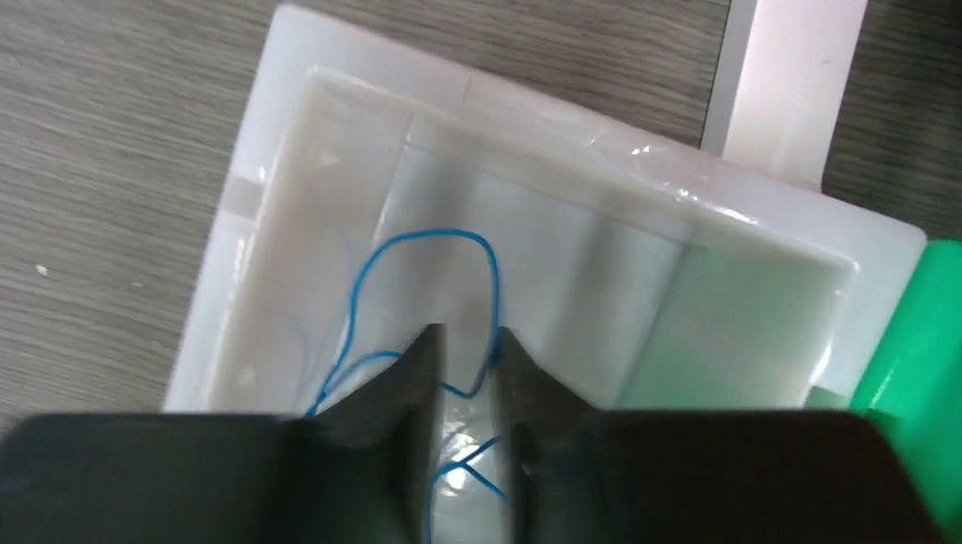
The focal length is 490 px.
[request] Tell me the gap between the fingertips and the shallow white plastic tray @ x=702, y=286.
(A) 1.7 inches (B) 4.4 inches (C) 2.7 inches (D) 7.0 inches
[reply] (C)
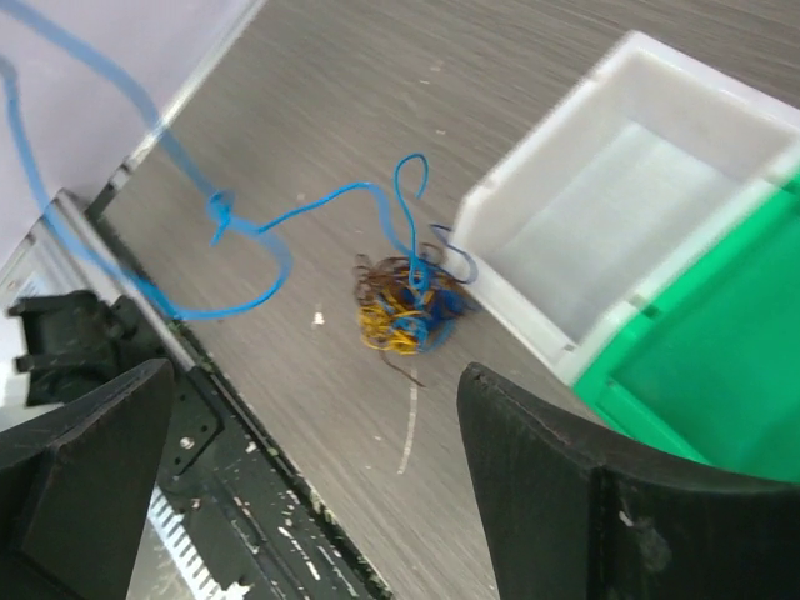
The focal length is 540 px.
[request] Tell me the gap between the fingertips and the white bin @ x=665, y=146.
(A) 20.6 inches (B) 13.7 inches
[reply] (B)
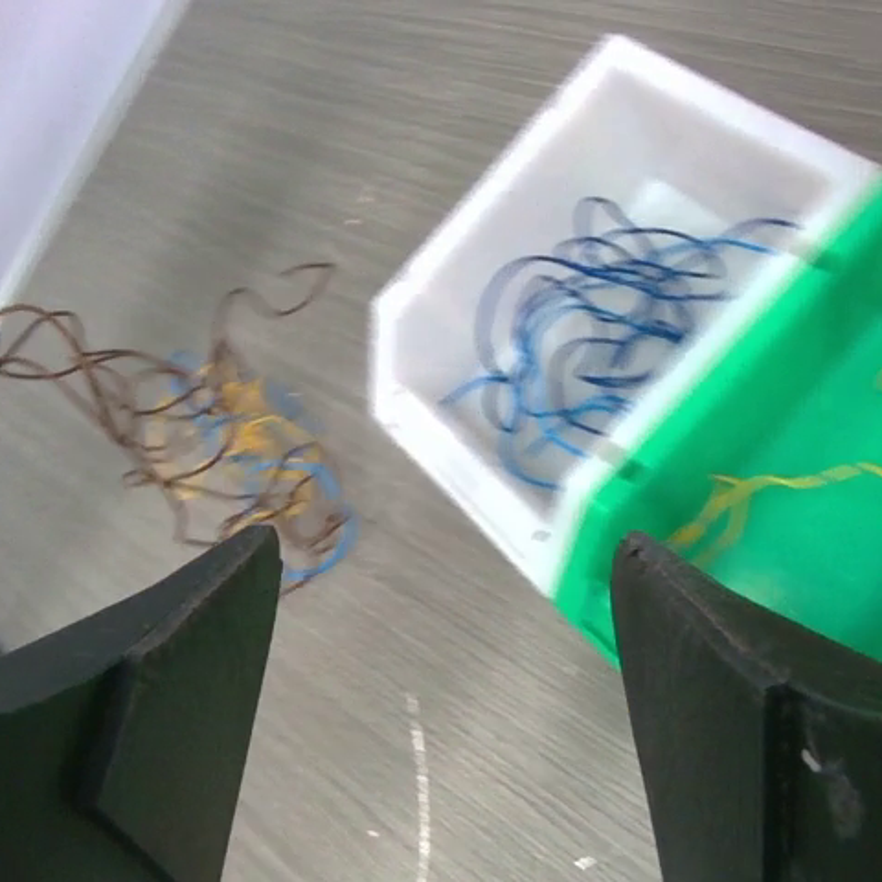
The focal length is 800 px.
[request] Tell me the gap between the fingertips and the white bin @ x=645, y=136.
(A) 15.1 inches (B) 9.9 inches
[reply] (B)
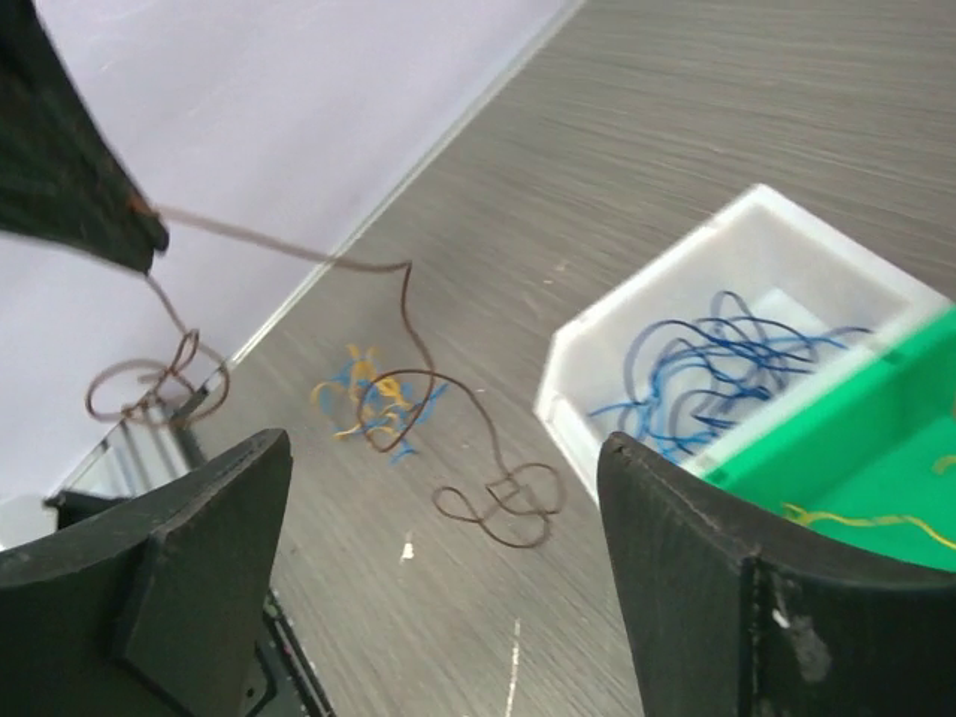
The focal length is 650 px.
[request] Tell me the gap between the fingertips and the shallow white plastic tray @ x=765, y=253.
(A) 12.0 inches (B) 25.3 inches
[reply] (A)
